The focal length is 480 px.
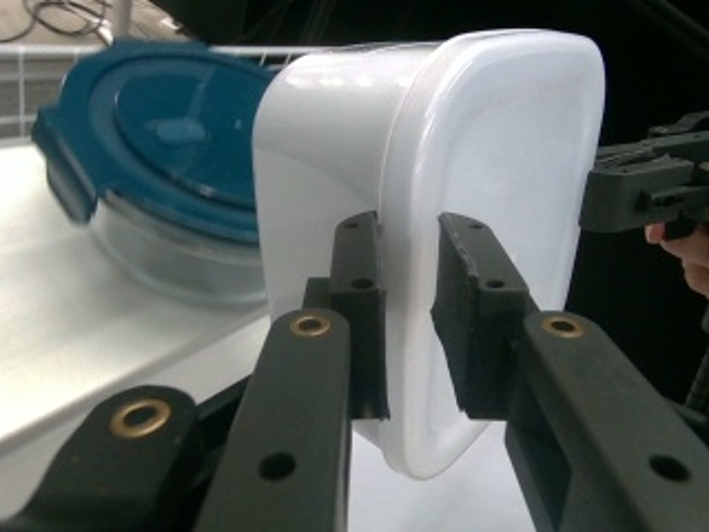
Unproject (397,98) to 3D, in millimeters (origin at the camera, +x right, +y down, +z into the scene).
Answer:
(11, -42, 122)

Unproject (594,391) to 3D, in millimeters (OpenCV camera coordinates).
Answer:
(31, 16, 60)

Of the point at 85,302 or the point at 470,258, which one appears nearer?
the point at 470,258

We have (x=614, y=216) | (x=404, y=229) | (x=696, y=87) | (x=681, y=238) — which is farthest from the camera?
(x=696, y=87)

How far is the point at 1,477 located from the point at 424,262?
0.17m

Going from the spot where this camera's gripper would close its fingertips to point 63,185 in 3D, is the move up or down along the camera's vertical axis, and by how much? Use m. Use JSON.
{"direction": "up", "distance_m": 0.027}

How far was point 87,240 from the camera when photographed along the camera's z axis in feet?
0.80

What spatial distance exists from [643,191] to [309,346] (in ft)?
0.53

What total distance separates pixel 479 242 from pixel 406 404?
0.05 meters

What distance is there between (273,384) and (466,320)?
0.118ft

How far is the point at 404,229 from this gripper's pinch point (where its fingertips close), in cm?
0.9

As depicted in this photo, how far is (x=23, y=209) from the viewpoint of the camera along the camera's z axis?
242mm

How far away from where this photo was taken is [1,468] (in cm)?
17.7

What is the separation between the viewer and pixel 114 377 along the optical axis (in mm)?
207

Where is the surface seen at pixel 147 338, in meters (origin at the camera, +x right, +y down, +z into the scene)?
(-0.095, 0.033, 0.225)

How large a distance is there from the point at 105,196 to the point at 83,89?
63mm

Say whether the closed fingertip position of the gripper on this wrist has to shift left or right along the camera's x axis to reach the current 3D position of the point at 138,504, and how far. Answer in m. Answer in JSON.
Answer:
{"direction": "left", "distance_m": 0.032}

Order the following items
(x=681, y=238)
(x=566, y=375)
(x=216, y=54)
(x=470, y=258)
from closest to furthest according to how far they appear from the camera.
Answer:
(x=566, y=375), (x=470, y=258), (x=681, y=238), (x=216, y=54)

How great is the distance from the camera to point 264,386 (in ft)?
0.20

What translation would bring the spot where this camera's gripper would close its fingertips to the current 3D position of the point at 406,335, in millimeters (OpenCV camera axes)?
(3, 22, 12)

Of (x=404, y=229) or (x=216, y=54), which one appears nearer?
(x=404, y=229)

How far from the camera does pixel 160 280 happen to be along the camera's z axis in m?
0.24

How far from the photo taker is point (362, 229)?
0.10 metres

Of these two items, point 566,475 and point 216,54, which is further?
point 216,54

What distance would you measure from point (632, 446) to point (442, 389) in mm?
90

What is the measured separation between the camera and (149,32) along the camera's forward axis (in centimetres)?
207.2

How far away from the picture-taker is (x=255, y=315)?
0.26 meters
